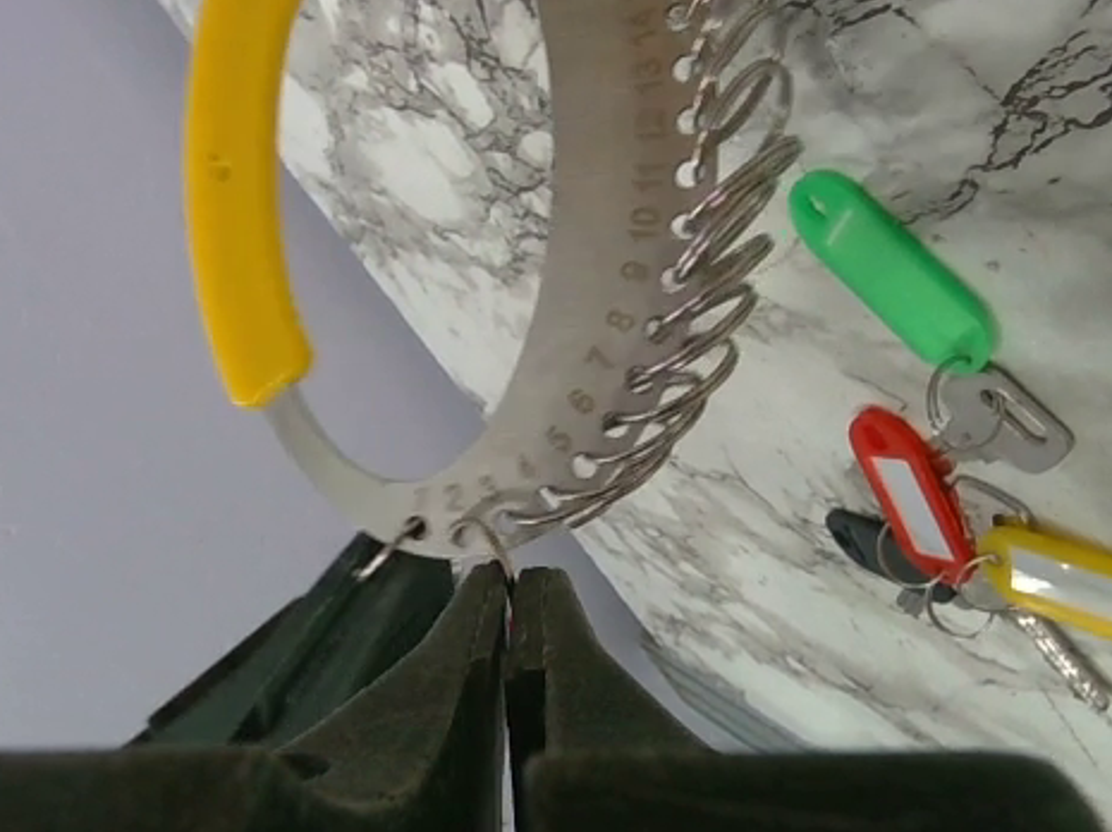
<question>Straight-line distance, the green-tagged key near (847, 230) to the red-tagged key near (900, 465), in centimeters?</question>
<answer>They're about 6.4 centimeters apart.</answer>
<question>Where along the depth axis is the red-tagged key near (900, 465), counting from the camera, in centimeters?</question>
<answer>Roughly 21.4 centimeters from the viewpoint.</answer>
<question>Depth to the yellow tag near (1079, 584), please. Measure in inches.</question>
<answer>7.4 inches, roughly.</answer>
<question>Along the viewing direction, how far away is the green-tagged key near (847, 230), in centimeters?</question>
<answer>About 17.3 centimeters.</answer>
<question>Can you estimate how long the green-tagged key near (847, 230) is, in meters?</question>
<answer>close to 0.048 meters</answer>
